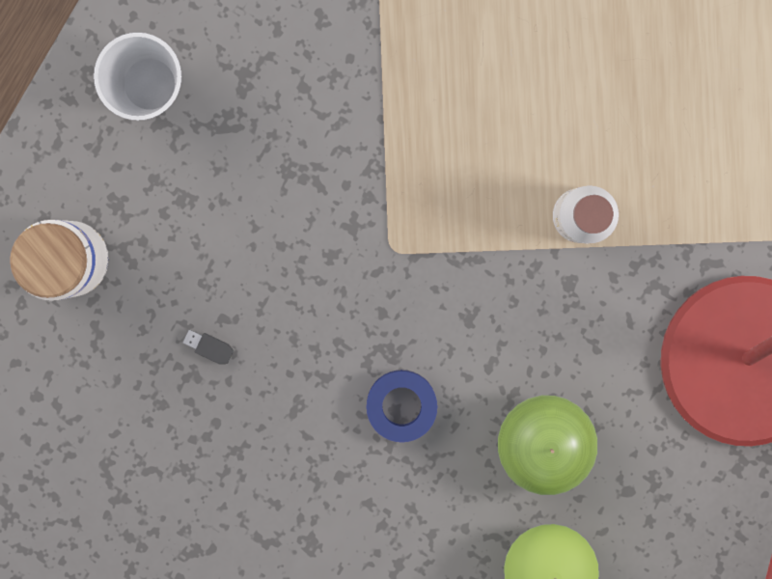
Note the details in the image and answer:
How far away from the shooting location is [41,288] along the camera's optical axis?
4.842 ft

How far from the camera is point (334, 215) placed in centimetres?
159.1

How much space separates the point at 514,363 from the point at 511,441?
0.279 ft

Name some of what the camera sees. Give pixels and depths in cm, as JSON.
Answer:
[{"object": "jar", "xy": [59, 260], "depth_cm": 147.5}, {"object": "cup", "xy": [137, 76], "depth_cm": 158.3}]

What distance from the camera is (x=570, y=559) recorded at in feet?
5.028

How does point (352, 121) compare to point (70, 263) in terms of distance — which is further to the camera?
point (352, 121)

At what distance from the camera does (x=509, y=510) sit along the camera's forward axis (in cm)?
159.8

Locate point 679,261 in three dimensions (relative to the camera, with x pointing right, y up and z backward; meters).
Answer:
(0.242, 0.023, -1.592)

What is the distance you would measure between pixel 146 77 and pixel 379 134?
0.197 metres

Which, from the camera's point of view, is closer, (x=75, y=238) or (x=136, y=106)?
(x=75, y=238)

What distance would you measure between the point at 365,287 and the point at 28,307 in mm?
278

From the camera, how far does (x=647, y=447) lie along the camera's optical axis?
5.237 ft

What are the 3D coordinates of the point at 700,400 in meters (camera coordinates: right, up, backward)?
(0.256, -0.091, -1.577)

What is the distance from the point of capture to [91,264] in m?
1.495

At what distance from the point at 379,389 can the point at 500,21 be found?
12.46 inches

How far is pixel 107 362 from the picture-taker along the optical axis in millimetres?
1594

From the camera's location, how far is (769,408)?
5.176 feet
